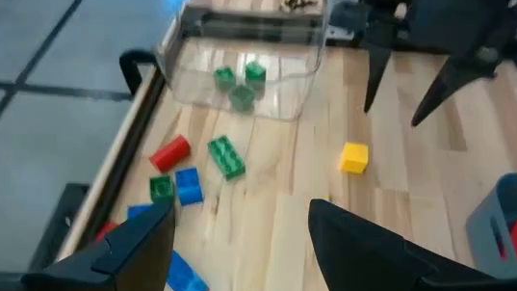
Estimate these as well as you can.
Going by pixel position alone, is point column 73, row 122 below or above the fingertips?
Point column 73, row 122 appears above the fingertips in the shot.

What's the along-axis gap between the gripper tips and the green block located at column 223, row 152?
Roughly 33.9 centimeters ahead of the tips.

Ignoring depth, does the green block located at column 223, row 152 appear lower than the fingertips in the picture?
No.

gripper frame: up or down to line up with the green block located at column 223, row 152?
Shift down.

